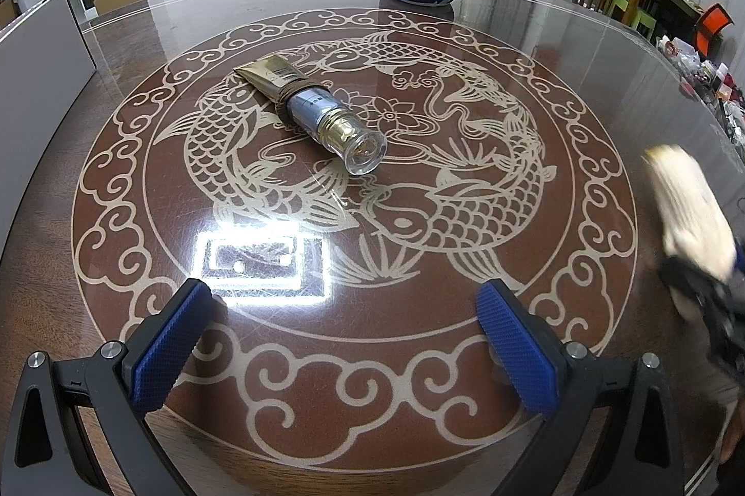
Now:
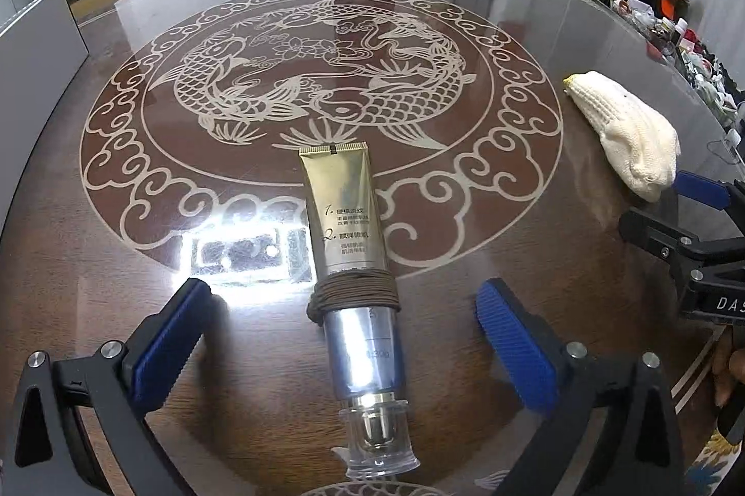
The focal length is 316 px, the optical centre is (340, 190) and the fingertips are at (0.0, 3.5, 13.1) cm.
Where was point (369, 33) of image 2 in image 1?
[433, 91]
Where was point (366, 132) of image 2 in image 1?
[432, 262]
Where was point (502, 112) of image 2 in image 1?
[583, 227]
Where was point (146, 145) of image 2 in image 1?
[147, 234]
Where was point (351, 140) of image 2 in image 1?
[413, 275]
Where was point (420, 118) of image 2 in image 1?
[497, 241]
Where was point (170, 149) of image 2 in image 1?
[176, 251]
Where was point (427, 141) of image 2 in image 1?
[503, 277]
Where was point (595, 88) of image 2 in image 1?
[677, 181]
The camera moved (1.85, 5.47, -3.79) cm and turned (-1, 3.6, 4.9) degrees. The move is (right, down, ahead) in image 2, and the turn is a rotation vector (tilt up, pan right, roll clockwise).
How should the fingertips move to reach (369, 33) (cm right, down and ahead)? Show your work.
Same point in image 1: (433, 91)
Lens distortion: too large to triangulate
Estimated depth ≈ 22.6 cm
Right of the camera ≈ 2.3 cm
Down from the camera ≈ -12.5 cm
From the fingertips = (right, down, depth) - fingertips = (2.3, -12.5, 22.6) - (0.0, 3.5, 13.1) = (2.3, -16.0, 9.5) cm
Would the fingertips close on that exact spot? no
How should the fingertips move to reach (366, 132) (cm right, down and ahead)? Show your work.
Same point in image 1: (432, 262)
Lens distortion: small
Corrected for the turn = (432, 262) rotated by (1, -3.6, -4.9) degrees = (416, 248)
Shift in y = 248 - 132 = 116 px
Pixels from centre = 248 - 190 = 58 px
Depth = (focal length · move down - pixels from centre · move ahead) / shift = (316 · 5.47 - 58 · (-3.79)) / 116 = (1728.52 - (-219.82)) / 116 = 1948.34 / 116 = 16.8 cm
Right of the camera = (x - centre x) · depth / focal length = (366 - 340) · 16.8 / 316 = 1.4 cm
Down from the camera = (y - centre y) · depth / focal length = (132 - 190) · 16.8 / 316 = -3.1 cm
From the fingertips = (right, down, depth) - fingertips = (1.4, -3.1, 16.8) - (0.0, 3.5, 13.1) = (1.4, -6.6, 3.7) cm
Would the fingertips close on that exact spot? no
